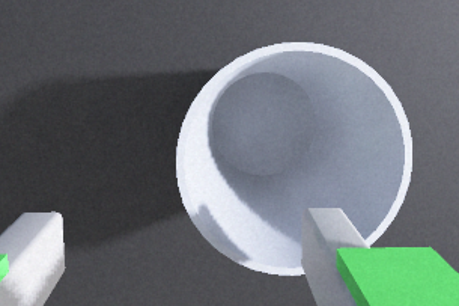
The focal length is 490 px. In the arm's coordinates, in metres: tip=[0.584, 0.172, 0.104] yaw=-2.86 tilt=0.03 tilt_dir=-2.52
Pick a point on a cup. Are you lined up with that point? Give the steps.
Cup: at (291, 151)
Where the gripper would land: (187, 162)
Offset right in the image ≈ 0.057 m
Offset up in the image ≈ 0.005 m
Image right, in the arm's axes = (cos(yaw), sin(yaw)) = (cos(-2.86), sin(-2.86)) = (-0.961, -0.278)
Image up, in the arm's axes = (-sin(yaw), cos(yaw)) = (0.278, -0.961)
Move = offset right × image right + offset up × image up = 0.057 × (-0.961, -0.278) + 0.005 × (0.278, -0.961) = (-0.053, -0.021) m
New position = tip + move = (0.584, 0.172) + (-0.053, -0.021) = (0.531, 0.151) m
Length of the move = √((-0.053)² + (-0.021)²) = 0.057 m
Lined up (within 0.02 m)? 0.057 ≥ 0.02, so no
